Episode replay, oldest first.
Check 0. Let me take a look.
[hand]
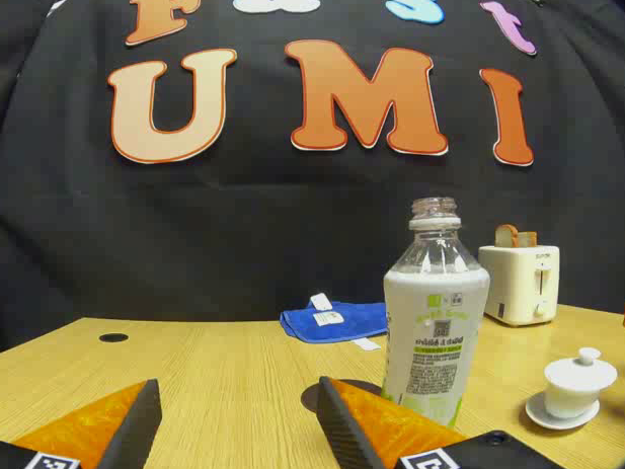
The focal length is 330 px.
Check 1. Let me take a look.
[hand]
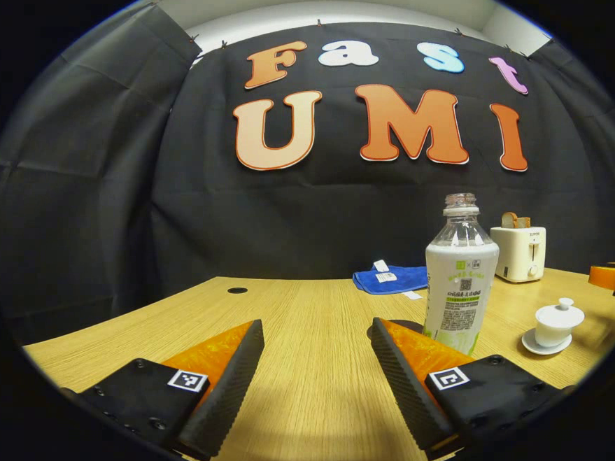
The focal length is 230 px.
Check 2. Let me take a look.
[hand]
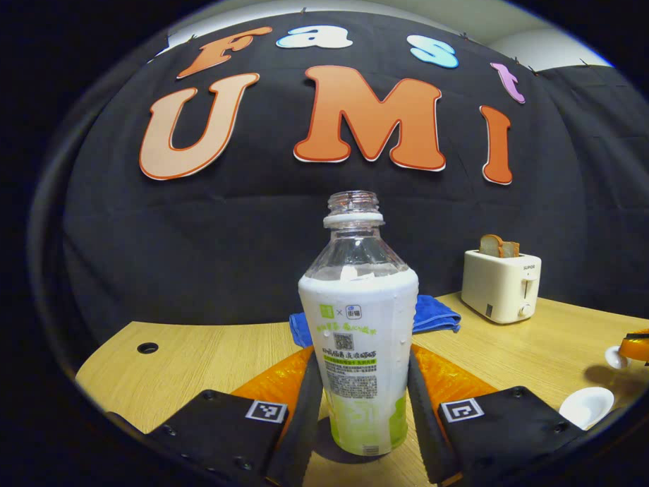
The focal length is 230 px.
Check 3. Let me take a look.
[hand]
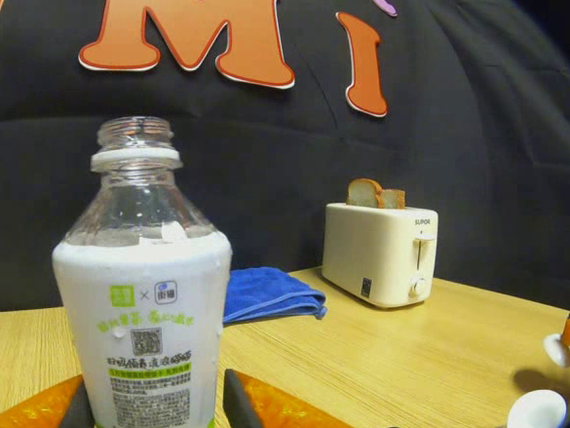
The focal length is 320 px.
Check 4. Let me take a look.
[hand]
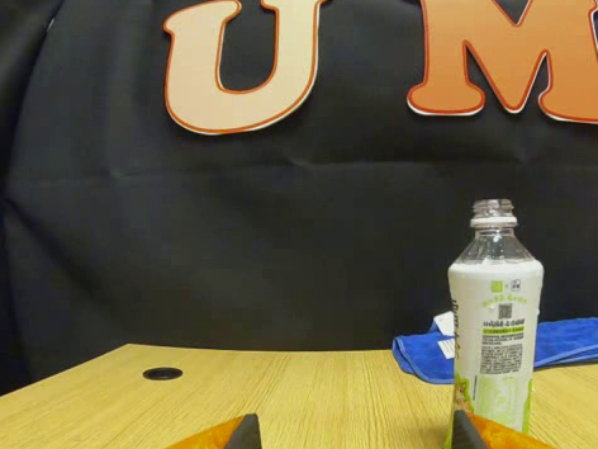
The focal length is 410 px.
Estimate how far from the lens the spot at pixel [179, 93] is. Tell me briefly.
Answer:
About 0.666 metres.
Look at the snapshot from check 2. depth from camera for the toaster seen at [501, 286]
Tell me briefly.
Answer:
The depth is 0.371 metres.
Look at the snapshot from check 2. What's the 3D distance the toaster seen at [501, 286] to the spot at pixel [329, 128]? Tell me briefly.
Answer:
Estimated: 0.565 metres.
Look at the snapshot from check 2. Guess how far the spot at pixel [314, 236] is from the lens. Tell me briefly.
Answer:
Roughly 0.520 metres from the viewpoint.
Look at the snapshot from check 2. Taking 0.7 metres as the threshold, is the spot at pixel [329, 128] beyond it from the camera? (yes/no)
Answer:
No
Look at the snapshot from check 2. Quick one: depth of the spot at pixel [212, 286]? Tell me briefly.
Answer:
The spot at pixel [212, 286] sits about 0.497 metres away.
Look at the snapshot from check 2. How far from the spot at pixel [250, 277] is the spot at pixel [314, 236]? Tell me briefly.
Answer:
It's about 0.191 metres.
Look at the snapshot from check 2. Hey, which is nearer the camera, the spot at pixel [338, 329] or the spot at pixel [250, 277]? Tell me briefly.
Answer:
The spot at pixel [338, 329] is nearer the lens.
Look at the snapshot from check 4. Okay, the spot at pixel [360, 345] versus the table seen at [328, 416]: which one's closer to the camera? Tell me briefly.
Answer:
The table seen at [328, 416], by the look of it.
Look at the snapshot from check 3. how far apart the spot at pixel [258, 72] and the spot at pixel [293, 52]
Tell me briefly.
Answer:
Looks like 0.120 metres.
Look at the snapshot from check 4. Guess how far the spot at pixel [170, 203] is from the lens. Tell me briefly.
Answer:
It's roughly 0.665 metres from the lens.
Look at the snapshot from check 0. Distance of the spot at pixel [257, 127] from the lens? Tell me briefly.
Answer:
Close to 0.655 metres.
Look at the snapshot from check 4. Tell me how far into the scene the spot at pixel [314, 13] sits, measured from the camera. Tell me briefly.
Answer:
Close to 0.611 metres.
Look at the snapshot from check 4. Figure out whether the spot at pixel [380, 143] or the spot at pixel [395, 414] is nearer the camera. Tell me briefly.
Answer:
It's the spot at pixel [395, 414].
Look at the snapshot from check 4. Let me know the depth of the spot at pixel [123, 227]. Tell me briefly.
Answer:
Close to 0.673 metres.
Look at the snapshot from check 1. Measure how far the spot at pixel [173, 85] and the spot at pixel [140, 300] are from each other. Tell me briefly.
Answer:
Just about 1.012 metres.
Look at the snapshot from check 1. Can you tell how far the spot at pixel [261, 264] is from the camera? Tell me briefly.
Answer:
That's 0.717 metres.
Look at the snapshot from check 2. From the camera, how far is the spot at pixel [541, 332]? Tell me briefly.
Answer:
Maybe 0.279 metres.
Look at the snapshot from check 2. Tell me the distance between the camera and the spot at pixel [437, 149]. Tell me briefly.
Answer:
Its depth is about 0.498 metres.
